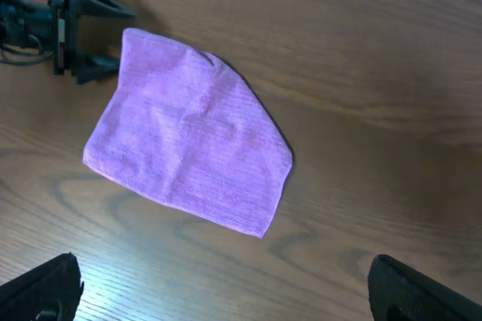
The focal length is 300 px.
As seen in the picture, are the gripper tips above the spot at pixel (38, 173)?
no
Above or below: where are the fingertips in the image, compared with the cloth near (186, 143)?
below
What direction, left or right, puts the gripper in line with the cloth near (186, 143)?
left
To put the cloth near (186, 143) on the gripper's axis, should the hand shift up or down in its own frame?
down
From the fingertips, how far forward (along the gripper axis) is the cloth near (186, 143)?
around 0.338 meters
